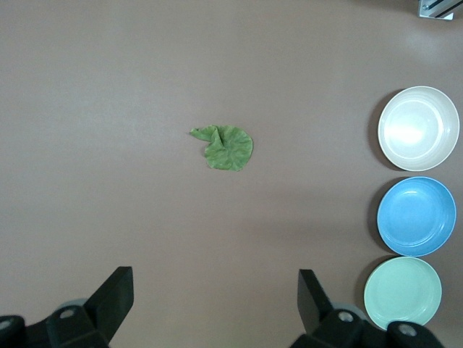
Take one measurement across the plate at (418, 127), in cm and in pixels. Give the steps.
Physical size ≈ 19.8 cm
Edge pixels: (418, 86), (418, 170)
Size in the image = 170 - 86 = 84 px
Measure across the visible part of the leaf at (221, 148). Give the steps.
Physical size ≈ 9.9 cm
Edge pixels: (221, 126), (221, 169)
Size in the image = 169 - 126 = 43 px
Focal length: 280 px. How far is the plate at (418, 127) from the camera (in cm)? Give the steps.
Depth = focal length · physical size / size in the image = 280 · 19.8 / 84 = 66.0 cm
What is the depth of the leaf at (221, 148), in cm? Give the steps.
Depth = focal length · physical size / size in the image = 280 · 9.9 / 43 = 64.5 cm
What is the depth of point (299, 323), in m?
0.708
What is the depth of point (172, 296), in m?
0.686
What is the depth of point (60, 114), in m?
0.635
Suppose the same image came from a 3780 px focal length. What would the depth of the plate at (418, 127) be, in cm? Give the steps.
Depth = focal length · physical size / size in the image = 3780 · 19.8 / 84 = 891.0 cm
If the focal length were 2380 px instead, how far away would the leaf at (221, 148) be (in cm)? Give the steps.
Depth = focal length · physical size / size in the image = 2380 · 9.9 / 43 = 548.0 cm
